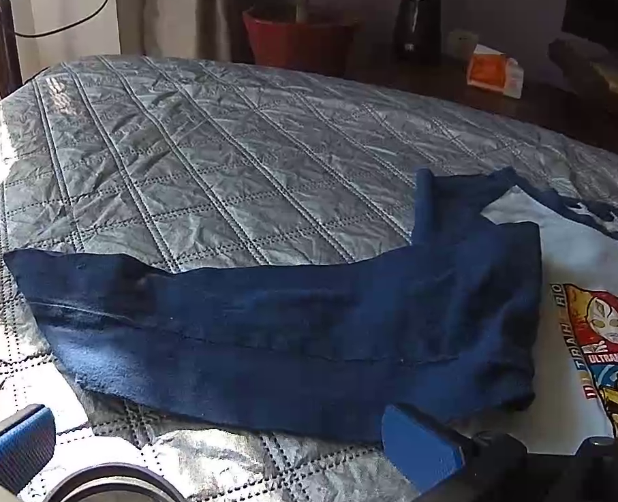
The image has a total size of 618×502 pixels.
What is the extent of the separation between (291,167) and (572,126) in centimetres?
86.0

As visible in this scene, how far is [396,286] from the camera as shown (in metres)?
0.28

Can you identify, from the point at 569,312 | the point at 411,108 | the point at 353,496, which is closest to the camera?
the point at 353,496

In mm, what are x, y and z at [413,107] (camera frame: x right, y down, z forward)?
(117, -156, 532)

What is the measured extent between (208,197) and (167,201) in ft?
0.10

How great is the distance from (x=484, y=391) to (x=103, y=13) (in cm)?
116.7

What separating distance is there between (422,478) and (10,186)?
1.233ft

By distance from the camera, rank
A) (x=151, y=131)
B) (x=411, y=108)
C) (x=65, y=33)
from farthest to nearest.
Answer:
1. (x=65, y=33)
2. (x=411, y=108)
3. (x=151, y=131)

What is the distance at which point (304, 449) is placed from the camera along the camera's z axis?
207mm

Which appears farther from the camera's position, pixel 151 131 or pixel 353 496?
pixel 151 131

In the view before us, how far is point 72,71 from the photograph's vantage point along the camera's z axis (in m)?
0.57

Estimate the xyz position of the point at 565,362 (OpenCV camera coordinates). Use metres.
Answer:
(0.151, 0.060, 0.261)

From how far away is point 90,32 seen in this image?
3.490 ft

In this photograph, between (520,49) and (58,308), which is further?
(520,49)

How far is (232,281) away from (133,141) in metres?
0.21

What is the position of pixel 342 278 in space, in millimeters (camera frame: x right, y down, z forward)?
(19, 16, 291)

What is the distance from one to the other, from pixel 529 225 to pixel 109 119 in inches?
15.31

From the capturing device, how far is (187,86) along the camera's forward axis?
1.729ft

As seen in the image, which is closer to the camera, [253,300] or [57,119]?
[253,300]

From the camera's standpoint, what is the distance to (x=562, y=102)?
3.626 feet

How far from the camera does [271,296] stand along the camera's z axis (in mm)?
270

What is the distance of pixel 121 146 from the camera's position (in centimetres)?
41.0

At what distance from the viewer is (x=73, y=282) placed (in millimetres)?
251
